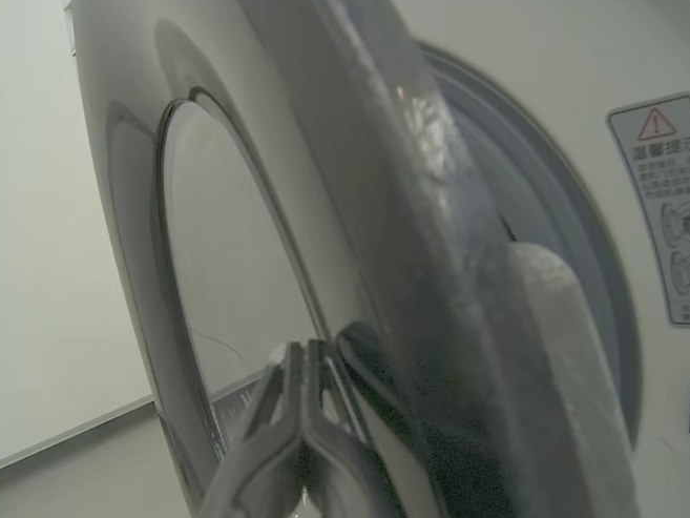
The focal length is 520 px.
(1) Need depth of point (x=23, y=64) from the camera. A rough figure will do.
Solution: 38 in.
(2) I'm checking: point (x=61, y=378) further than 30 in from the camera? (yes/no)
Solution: Yes.
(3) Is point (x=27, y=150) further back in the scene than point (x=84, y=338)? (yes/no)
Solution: No.
